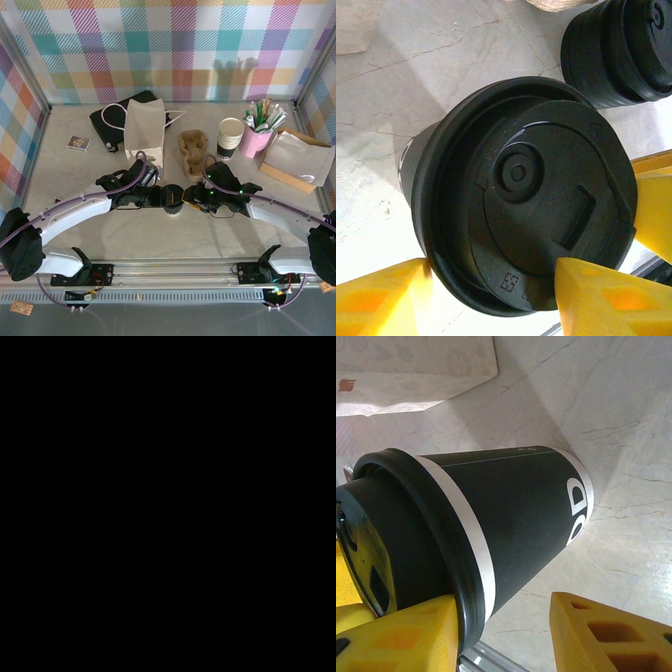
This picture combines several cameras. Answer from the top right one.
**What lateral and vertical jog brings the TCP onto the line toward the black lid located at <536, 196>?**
right by 0.013 m, up by 0.027 m

